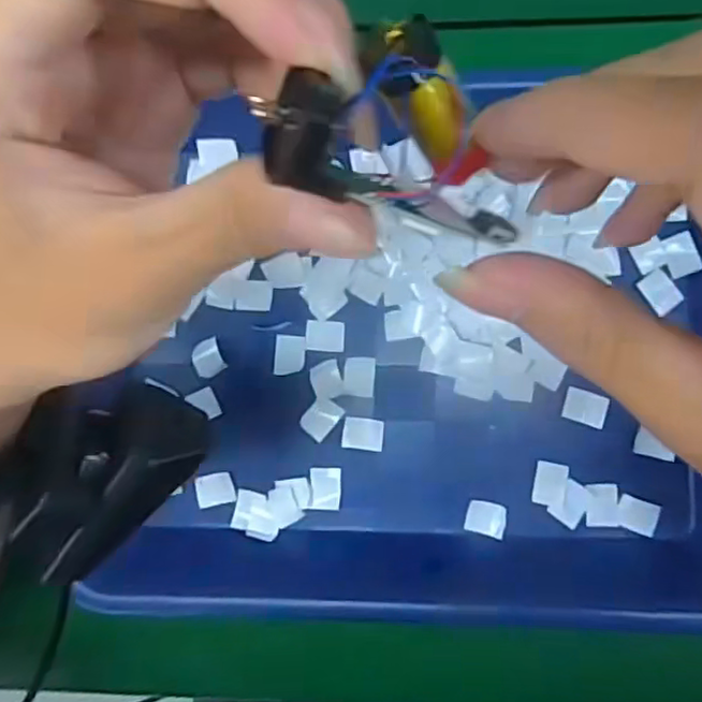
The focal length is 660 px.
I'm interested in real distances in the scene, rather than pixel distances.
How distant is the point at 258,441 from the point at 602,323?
0.253 m

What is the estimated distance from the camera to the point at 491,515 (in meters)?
0.329

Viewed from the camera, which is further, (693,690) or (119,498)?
(693,690)

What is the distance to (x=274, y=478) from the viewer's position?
0.349m

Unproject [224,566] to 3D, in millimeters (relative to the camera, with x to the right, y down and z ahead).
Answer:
(-61, 109, 362)

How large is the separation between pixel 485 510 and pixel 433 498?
0.026m

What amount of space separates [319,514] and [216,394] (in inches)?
3.16

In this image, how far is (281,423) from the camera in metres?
0.348

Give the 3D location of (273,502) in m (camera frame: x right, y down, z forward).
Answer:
(-0.036, 0.075, 0.349)

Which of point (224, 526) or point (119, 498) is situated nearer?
point (119, 498)

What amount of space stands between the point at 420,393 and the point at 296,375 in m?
0.063

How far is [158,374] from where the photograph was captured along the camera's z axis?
36.3cm

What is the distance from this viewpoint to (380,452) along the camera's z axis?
33.9 cm

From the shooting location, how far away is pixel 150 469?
21.0cm

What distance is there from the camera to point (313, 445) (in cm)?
34.4

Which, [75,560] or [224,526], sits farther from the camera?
[224,526]

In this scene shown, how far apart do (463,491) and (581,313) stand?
0.222 m

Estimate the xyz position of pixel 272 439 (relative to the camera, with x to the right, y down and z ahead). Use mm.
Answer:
(-37, 44, 350)

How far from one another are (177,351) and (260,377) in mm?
47

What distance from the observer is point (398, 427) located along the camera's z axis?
0.338m

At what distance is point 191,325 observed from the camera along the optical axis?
0.358 metres
